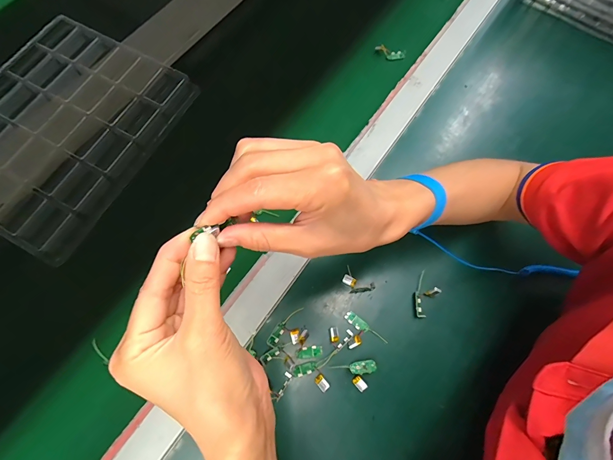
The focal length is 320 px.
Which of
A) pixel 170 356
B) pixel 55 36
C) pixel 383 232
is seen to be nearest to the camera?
pixel 170 356

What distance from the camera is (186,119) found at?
935 mm

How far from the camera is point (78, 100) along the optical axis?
1.382 feet

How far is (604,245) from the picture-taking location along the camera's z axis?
0.25m

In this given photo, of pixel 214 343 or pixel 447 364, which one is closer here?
pixel 214 343

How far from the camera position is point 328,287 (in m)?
0.37

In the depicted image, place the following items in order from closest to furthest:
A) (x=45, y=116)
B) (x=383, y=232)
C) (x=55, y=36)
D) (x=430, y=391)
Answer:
(x=383, y=232)
(x=430, y=391)
(x=45, y=116)
(x=55, y=36)

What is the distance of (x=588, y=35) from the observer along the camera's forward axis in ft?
1.63

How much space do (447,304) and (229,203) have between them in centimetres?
29.6

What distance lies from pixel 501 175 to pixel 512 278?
0.440 ft

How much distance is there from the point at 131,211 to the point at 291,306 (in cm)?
75.0

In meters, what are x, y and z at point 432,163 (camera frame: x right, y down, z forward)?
(0.171, -0.090, 0.432)

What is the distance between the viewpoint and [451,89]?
0.47 meters

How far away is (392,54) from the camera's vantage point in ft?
1.61

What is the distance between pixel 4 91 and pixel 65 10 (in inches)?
26.37

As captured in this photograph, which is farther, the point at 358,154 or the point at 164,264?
the point at 358,154

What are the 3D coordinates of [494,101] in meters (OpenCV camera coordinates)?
(0.274, -0.187, 0.462)

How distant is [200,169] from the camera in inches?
38.91

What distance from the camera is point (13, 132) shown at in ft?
1.33

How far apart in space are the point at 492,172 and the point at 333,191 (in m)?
0.22

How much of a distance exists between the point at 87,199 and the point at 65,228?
0.04 metres

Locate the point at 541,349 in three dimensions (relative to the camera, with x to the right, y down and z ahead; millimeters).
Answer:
(202, 103, 274)

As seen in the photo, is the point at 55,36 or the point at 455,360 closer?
the point at 455,360
